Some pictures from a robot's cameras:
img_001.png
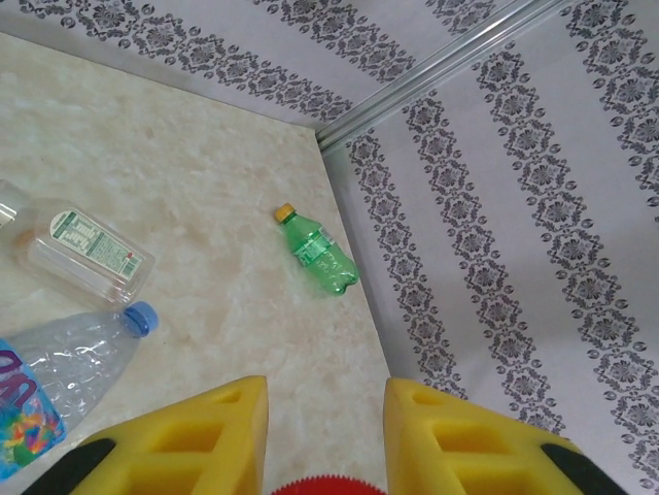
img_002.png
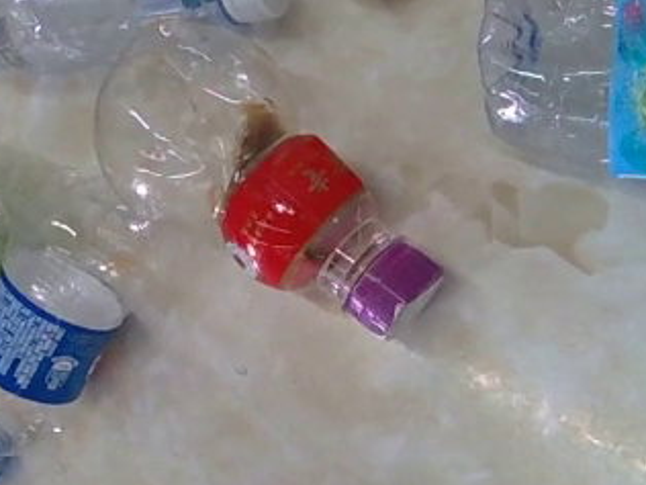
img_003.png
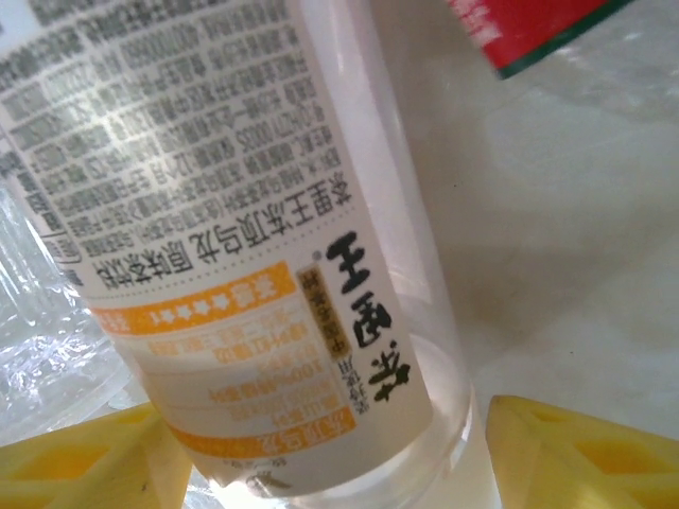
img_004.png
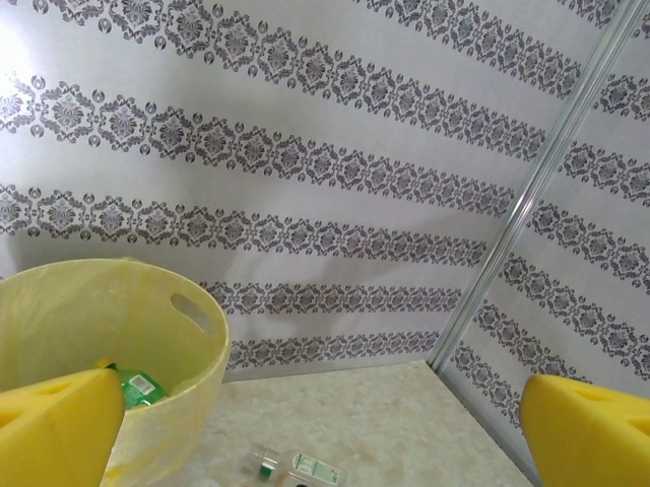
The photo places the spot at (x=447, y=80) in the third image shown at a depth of 8.4 cm.
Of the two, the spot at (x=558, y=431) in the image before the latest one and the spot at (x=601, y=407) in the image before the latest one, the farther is the spot at (x=601, y=407) in the image before the latest one.
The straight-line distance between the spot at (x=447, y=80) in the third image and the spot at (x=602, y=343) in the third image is 7.3 cm.
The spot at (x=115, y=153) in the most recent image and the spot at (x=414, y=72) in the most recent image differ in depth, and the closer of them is the spot at (x=115, y=153) in the most recent image.
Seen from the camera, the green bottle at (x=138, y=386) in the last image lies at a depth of 51.6 cm.
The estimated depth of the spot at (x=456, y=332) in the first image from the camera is 69.5 cm.
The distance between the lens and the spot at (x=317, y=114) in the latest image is 61.2 cm.
